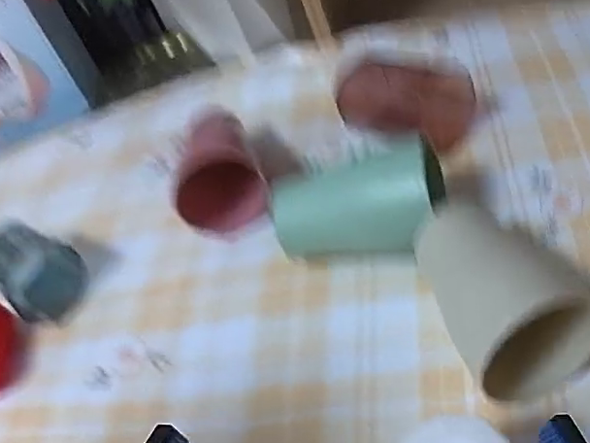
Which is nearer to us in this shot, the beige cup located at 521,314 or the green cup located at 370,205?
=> The beige cup
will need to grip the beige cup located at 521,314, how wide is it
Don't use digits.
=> Sixty-nine millimetres
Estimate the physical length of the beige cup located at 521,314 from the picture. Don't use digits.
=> One hundred eighteen millimetres
